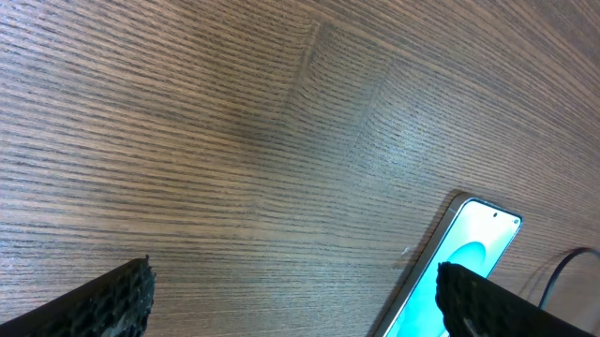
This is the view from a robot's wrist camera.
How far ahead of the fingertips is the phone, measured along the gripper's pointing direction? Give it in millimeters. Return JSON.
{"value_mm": 84}
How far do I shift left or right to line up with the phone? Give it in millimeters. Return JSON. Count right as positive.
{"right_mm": 113}
